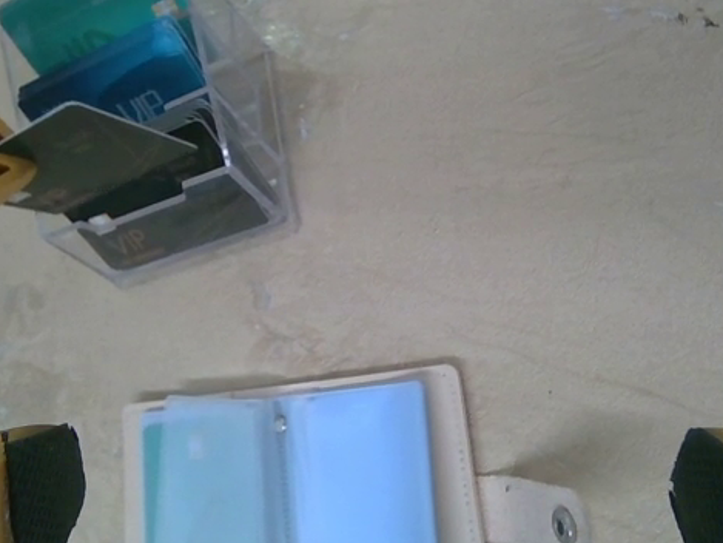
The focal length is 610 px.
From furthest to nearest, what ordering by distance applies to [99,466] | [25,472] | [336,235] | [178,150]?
[99,466], [336,235], [178,150], [25,472]

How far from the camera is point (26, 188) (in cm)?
23.2

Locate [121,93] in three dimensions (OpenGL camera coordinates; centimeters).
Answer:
(-10.2, 7.6, -25.5)

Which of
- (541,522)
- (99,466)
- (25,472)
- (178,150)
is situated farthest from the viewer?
(99,466)

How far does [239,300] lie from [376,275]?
68mm

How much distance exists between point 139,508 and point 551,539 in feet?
0.595

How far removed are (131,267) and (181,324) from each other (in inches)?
1.49

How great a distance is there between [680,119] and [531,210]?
6.1 cm

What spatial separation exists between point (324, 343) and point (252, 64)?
0.130 meters

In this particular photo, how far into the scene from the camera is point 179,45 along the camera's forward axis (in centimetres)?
23.8

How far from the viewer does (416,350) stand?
0.241 metres

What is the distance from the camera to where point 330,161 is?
26.8cm

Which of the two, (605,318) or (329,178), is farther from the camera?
(329,178)

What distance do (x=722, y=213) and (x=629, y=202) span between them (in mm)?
30

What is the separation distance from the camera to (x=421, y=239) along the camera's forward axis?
9.67 inches

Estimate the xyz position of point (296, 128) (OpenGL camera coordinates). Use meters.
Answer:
(-0.030, 0.066, -0.277)

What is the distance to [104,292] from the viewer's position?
31.2 cm

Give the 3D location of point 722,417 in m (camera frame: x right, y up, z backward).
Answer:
(0.117, -0.047, -0.196)

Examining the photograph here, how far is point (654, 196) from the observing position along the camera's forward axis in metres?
0.212

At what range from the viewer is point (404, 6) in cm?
26.3

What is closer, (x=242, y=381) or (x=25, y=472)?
(x=25, y=472)

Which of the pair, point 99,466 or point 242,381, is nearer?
point 242,381

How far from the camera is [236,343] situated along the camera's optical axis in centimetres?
27.5
